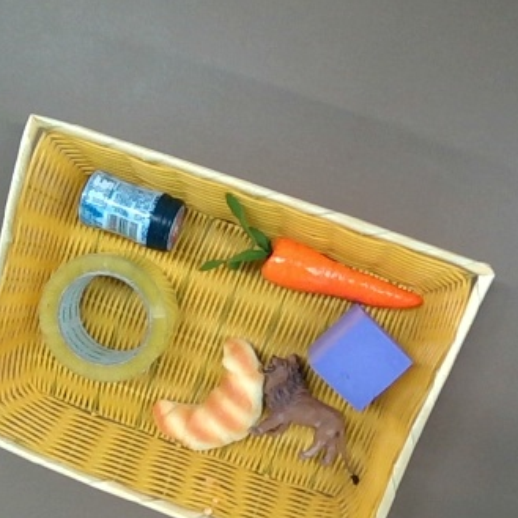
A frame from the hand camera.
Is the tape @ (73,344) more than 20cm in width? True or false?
false

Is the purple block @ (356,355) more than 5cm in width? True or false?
true

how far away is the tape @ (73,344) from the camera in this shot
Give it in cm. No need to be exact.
54cm from the camera.

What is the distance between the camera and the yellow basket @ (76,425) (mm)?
Maybe 582mm.

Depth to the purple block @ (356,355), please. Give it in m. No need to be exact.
Depth: 0.51m.

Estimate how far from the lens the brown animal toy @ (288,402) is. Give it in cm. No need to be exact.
Its depth is about 56cm.

